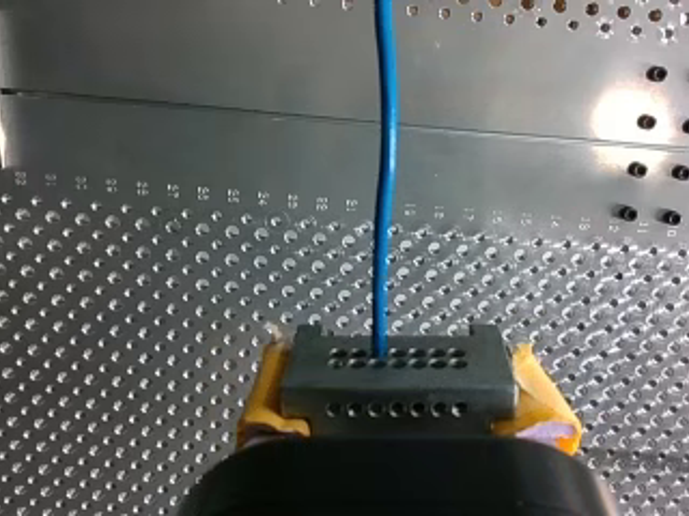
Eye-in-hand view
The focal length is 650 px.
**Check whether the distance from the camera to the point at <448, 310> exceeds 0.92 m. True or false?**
false

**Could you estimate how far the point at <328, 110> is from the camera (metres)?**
0.42

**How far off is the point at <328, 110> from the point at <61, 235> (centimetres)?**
20

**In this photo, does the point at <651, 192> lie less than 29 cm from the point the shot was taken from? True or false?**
false

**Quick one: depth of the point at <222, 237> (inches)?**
18

